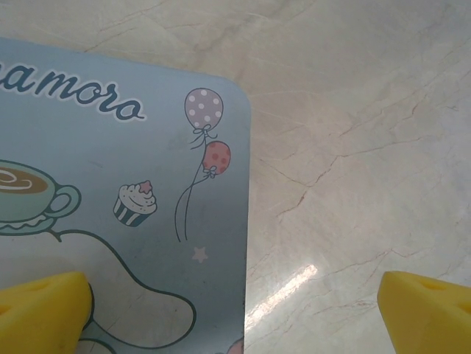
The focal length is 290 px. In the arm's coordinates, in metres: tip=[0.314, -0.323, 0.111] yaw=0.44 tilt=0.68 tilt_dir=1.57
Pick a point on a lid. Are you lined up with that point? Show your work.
Lid: pixel (110, 192)
Where the gripper would land if it went straight down: (219, 278)
Error right in the picture ≈ -0.039 m
Error up in the picture ≈ 0.032 m
Picture right, in the arm's axes = (cos(yaw), sin(yaw)) = (cos(0.44), sin(0.44)) = (0.905, 0.426)
Picture up, in the arm's axes = (-sin(yaw), cos(yaw)) = (-0.426, 0.905)
Move = error right * picture right + error up * picture up = -0.039 * (0.905, 0.426) + 0.032 * (-0.426, 0.905) = (-0.049, 0.012) m
Goal = tip + move = (0.314, -0.323) + (-0.049, 0.012) = (0.265, -0.311) m
Length of the move = sqrt((-0.049)^2 + 0.012^2) = 0.050 m
Lined up (within 0.02 m)? 0.050 >= 0.02, so no
